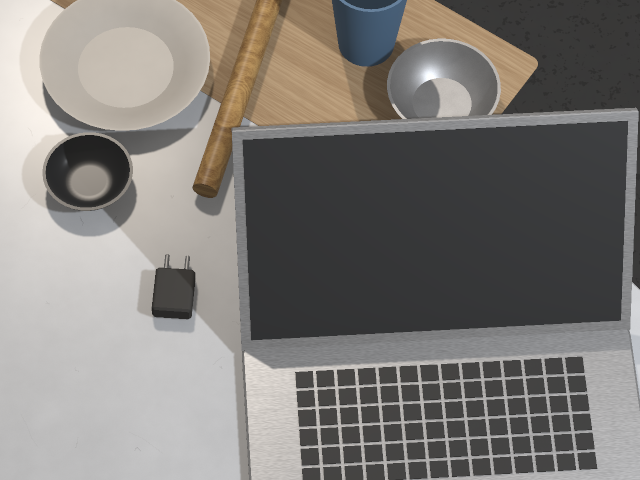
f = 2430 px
Query: Which one's further back, point <636, 252> or the plug at pixel <173, 291>?
Result: point <636, 252>
Query: Say the depth of the laptop at pixel <439, 297>. No need to be exact.
Result: 2.2 metres
Query: Is the bowl at pixel <87, 171> less than 5 metres from the camera?
Result: yep
Query: Estimate the camera's range to point <443, 89>. No need to be exact.
Result: 2.4 metres
Query: Tell me how far into the scene point <0, 279> sits, measured from the camera. No need to be exact.
Result: 2.3 metres
